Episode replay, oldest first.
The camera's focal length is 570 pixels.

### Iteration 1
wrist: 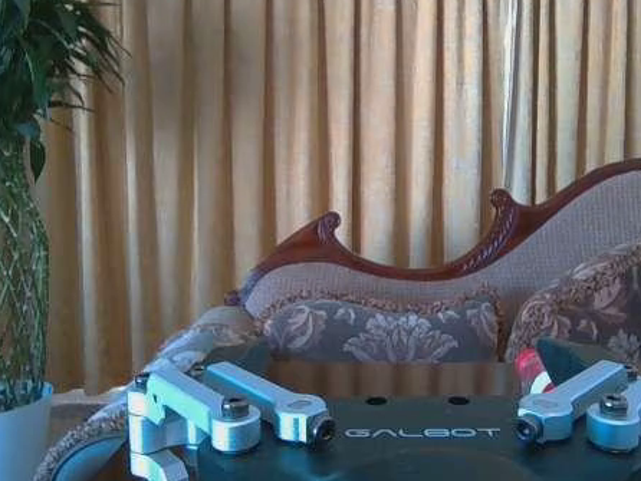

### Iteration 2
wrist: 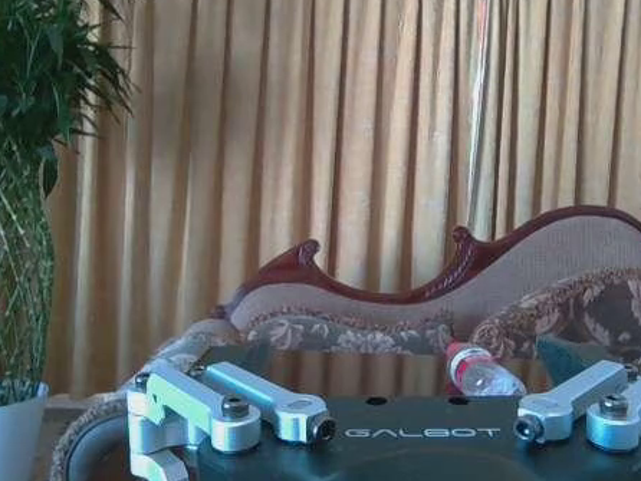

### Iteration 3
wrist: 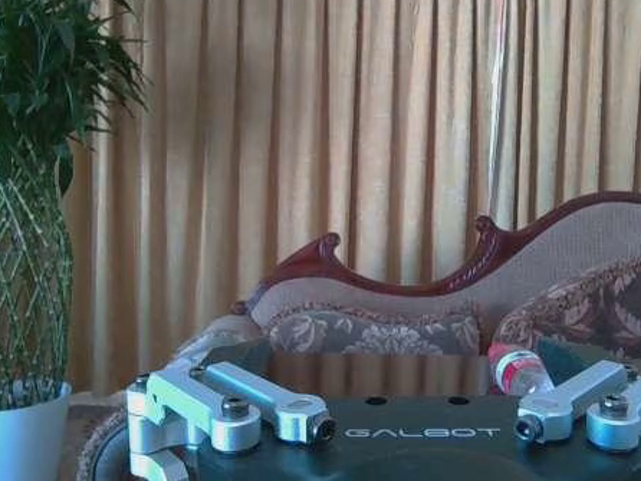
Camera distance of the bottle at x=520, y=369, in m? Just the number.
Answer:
0.66
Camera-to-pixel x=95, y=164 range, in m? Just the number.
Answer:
2.62
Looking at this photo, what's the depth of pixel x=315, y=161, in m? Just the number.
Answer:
2.58
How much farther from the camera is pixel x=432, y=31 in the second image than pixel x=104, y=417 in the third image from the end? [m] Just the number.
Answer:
1.52
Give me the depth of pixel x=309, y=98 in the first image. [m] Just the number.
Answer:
2.35
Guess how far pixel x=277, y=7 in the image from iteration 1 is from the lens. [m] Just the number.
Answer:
2.31
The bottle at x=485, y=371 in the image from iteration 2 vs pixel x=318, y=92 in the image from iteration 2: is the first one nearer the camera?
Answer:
yes
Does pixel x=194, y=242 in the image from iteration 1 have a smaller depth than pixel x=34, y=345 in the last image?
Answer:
no
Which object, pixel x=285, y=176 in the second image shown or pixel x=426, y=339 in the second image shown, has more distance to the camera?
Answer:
pixel x=285, y=176 in the second image shown
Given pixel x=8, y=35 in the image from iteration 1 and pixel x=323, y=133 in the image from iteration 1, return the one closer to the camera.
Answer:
pixel x=8, y=35 in the image from iteration 1
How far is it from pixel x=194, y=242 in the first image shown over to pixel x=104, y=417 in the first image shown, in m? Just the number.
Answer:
1.49
